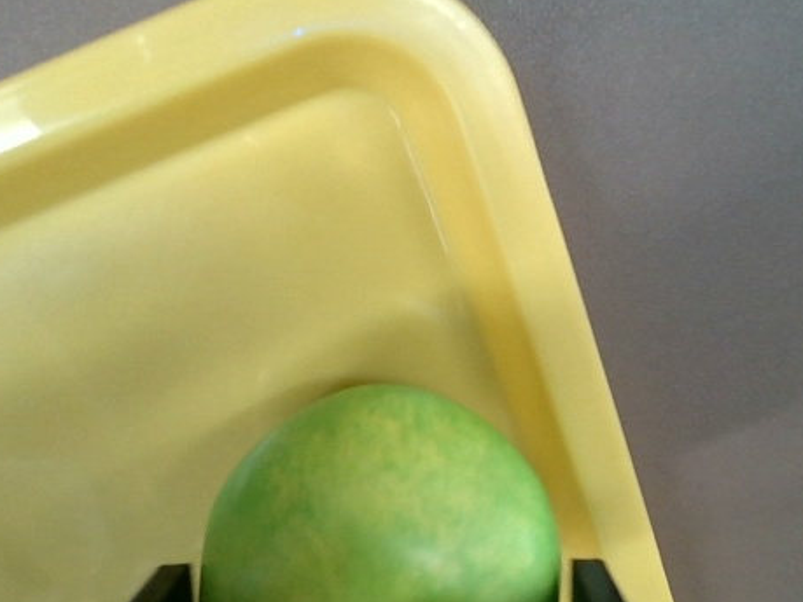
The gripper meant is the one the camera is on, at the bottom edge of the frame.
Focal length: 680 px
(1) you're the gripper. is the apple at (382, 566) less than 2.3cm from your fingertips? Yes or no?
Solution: no
